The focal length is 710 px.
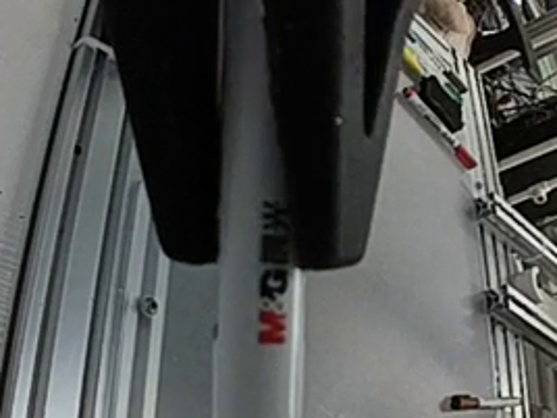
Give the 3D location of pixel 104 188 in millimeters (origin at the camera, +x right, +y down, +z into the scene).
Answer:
(-106, -13, 424)

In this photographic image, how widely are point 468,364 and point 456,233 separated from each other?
14.8cm

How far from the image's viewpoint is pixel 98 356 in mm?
376

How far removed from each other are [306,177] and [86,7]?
0.455m

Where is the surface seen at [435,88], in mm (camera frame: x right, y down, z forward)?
(185, -142, 814)

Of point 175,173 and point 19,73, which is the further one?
point 19,73

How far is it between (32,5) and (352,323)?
13.37 inches

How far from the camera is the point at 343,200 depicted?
74 mm

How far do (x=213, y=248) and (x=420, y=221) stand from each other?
2.102 ft

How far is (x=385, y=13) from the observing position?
0.088m

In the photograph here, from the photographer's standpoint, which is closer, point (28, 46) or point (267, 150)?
point (267, 150)

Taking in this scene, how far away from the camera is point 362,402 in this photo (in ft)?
1.750

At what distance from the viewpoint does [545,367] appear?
2.794 feet

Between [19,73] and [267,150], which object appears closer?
[267,150]

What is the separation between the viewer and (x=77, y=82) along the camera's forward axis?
0.441m

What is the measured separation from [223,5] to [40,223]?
33.8 centimetres

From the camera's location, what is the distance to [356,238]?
3.16 inches

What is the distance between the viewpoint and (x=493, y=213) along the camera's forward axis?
805 mm

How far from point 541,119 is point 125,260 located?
95.50 inches

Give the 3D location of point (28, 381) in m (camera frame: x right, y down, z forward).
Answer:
(-0.129, 0.088, 0.341)

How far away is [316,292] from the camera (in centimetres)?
53.8
